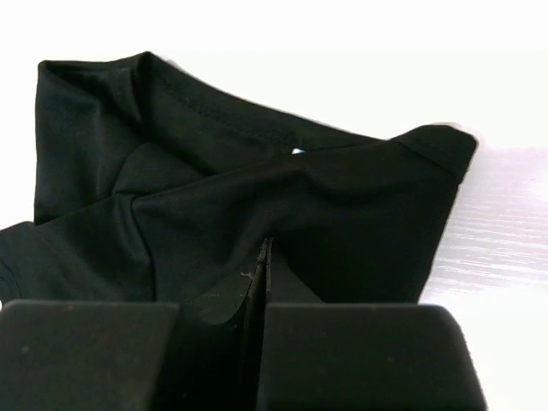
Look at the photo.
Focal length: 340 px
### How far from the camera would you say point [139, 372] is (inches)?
Maybe 1.2 inches.

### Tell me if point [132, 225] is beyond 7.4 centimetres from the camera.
Yep

